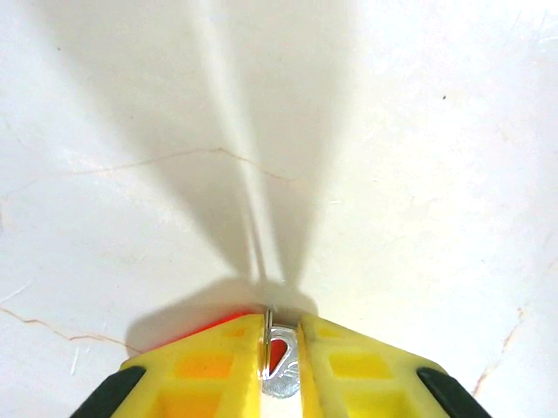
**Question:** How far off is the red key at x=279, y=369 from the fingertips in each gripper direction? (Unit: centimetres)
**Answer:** Shift 0.0 cm left, 1.6 cm down and 0.0 cm back.

